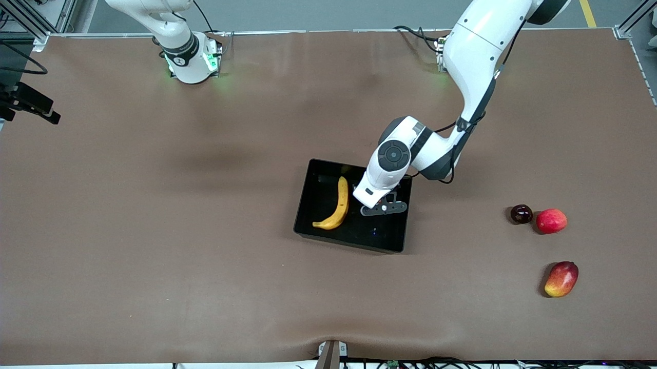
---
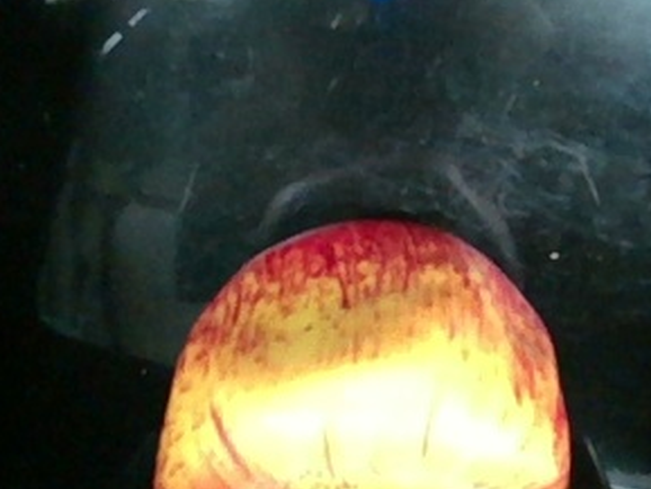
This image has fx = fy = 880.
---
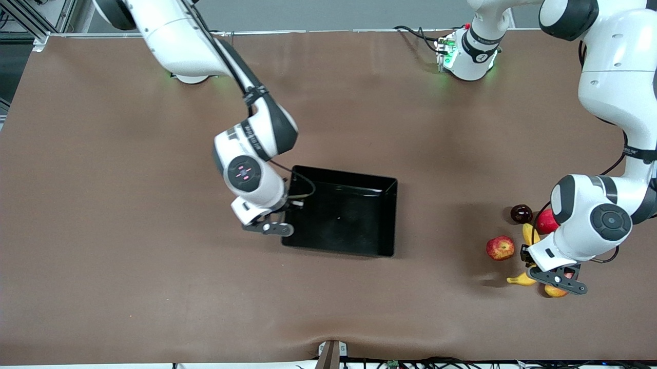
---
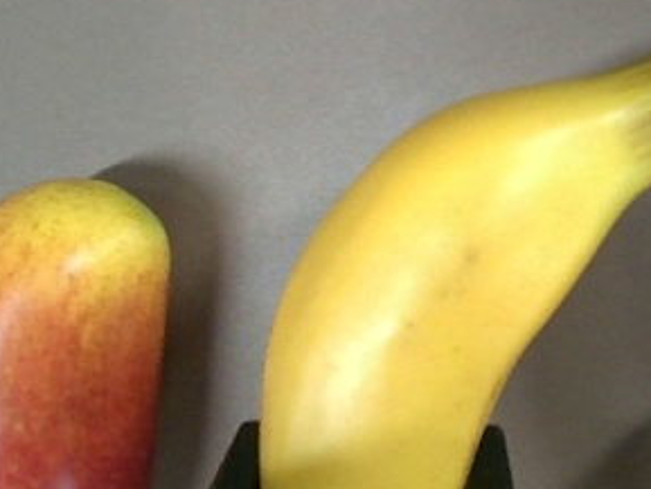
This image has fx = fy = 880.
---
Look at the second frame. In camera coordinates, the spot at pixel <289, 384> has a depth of 12.6 centimeters.
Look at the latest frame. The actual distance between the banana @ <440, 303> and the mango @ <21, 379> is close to 10.8 centimeters.
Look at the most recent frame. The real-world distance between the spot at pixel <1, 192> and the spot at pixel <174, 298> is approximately 5.9 centimeters.
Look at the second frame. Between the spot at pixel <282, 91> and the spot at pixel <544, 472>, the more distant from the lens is the spot at pixel <282, 91>.
